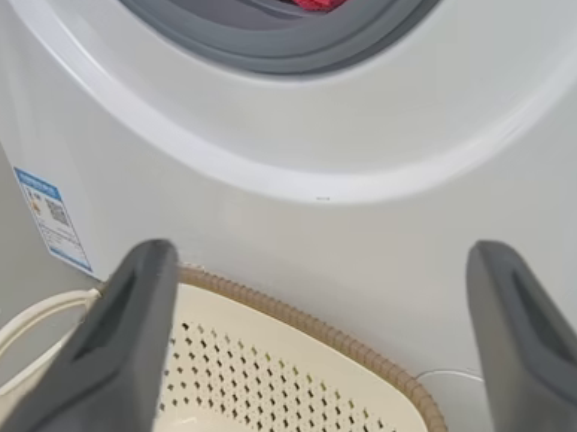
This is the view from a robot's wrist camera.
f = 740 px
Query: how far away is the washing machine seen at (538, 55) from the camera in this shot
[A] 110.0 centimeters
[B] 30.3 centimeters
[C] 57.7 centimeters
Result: [B] 30.3 centimeters
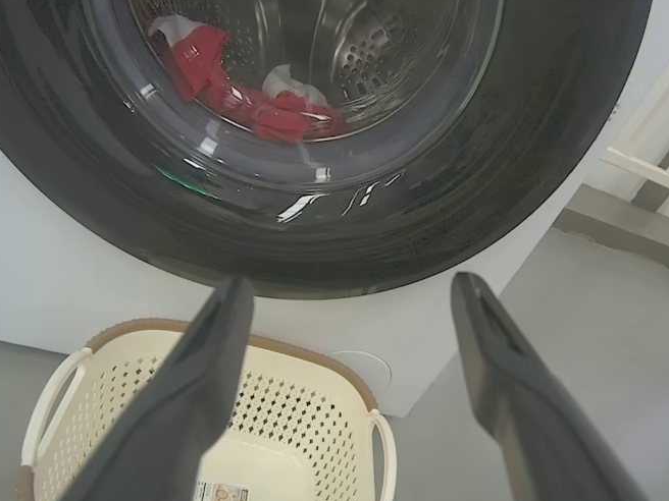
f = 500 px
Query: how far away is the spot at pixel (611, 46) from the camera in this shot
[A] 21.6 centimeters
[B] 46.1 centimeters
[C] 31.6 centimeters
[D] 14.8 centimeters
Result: [C] 31.6 centimeters
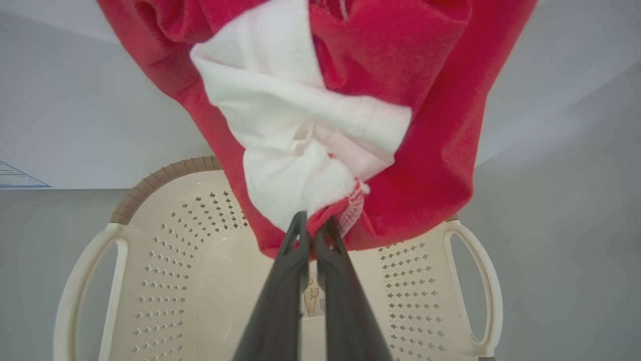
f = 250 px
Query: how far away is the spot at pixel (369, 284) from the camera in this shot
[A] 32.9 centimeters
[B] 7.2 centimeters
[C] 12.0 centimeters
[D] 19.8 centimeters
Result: [A] 32.9 centimeters
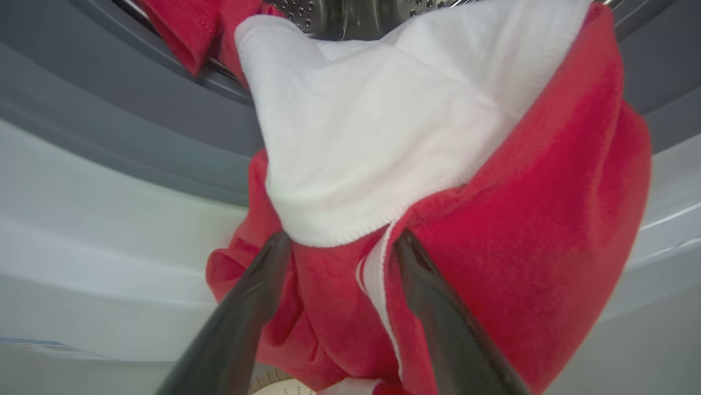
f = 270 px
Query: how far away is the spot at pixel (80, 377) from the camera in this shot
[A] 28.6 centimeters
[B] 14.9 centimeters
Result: [A] 28.6 centimeters
